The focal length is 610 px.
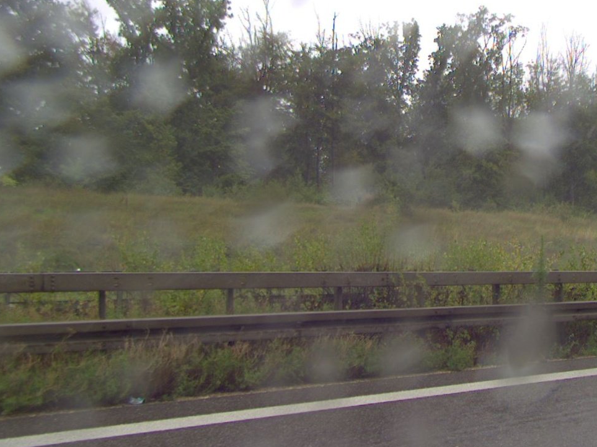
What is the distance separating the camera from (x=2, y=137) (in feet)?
148

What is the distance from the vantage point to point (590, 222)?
1248 centimetres

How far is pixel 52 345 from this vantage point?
619 centimetres

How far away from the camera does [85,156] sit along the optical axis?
46.5 metres

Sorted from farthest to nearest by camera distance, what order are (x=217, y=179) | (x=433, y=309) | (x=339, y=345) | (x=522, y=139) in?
(x=522, y=139), (x=217, y=179), (x=433, y=309), (x=339, y=345)

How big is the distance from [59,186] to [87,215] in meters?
5.12

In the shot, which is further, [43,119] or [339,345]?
[43,119]

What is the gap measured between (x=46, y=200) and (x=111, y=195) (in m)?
3.63

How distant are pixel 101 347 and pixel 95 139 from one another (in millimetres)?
42167

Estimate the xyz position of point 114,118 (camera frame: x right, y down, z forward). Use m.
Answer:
(-13.64, -7.57, 48.50)

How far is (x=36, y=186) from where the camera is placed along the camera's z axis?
35866 mm

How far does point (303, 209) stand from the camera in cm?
4071

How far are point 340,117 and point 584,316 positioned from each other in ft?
179

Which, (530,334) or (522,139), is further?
(522,139)

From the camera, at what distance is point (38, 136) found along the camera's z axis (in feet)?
143

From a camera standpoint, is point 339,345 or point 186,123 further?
point 186,123

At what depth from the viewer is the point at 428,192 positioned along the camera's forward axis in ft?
194

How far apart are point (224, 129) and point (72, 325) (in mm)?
57813

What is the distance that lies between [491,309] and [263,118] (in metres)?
55.9

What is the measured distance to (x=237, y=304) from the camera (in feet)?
25.7

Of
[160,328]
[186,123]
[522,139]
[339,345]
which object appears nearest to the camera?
[160,328]

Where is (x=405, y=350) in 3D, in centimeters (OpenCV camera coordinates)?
(133, 151, 740)

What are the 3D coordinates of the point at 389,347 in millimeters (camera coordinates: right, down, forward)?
(1132, 1475, 7423)
